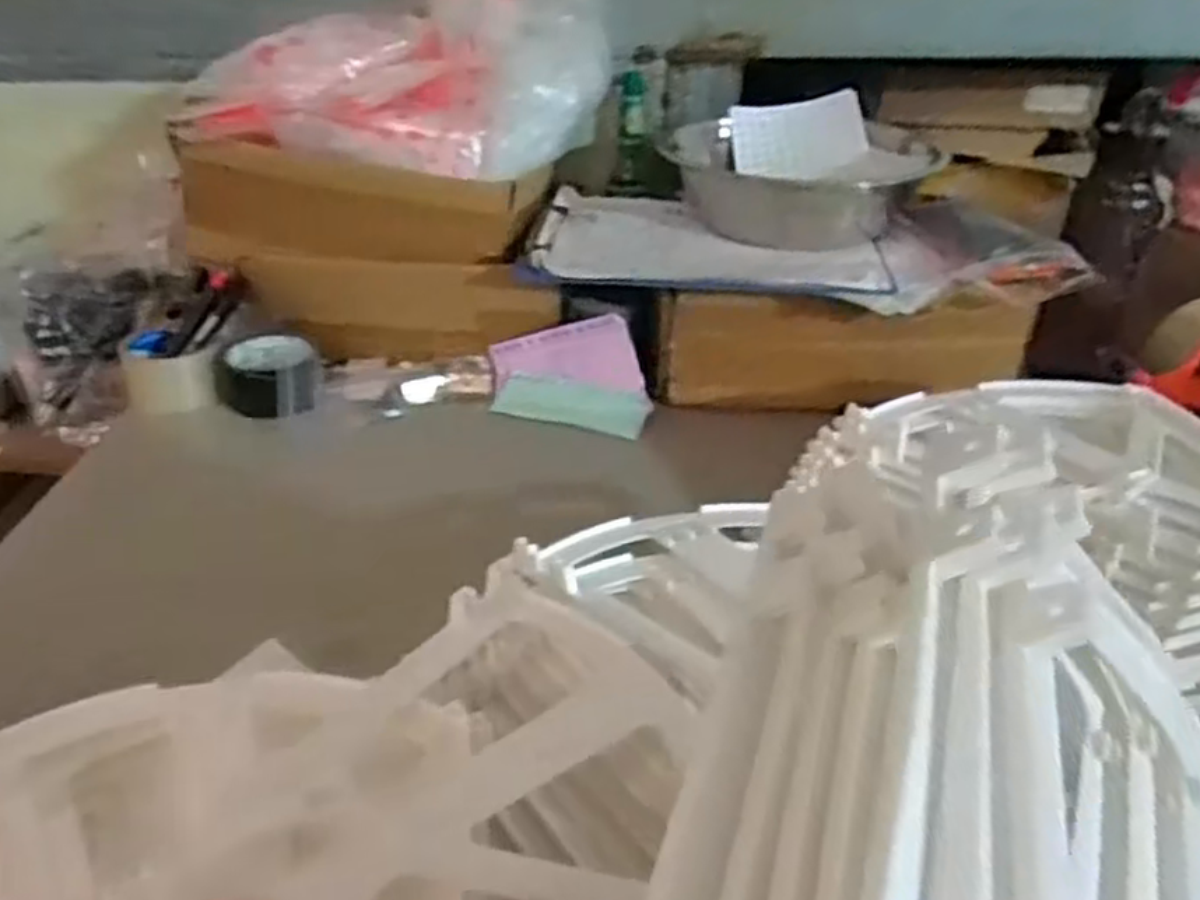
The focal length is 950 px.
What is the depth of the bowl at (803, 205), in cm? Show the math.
Endpoints: (666, 158), (944, 161)
Actual size ≈ 25.5 cm
Size in the image = √((944 - 666)² + (161 - 158)²) = 278 px
Distance from the camera = focal length × actual size / size in the image = 950 × 25.5 / 278 = 87.1 cm
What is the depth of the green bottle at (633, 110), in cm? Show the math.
Endpoints: (632, 66), (633, 144)
Actual size ≈ 8.2 cm
Size in the image = √((633 - 632)² + (144 - 66)²) = 78 px
Distance from the camera = focal length × actual size / size in the image = 950 × 8.2 / 78 = 99.9 cm
